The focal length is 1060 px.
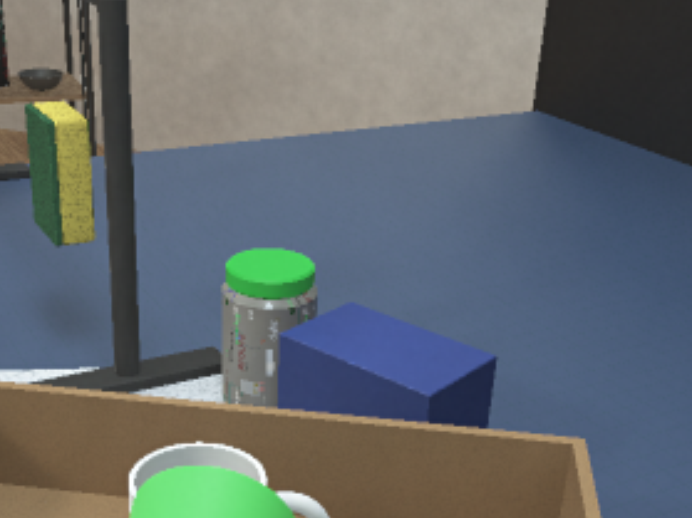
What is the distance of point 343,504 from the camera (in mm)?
652

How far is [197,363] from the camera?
0.826m

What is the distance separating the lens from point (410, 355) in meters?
0.699

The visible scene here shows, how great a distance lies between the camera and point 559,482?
24.85 inches

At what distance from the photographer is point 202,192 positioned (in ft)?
4.138

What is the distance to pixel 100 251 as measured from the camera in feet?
3.504

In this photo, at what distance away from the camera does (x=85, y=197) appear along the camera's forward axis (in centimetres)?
81.4

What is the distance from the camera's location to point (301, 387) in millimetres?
720
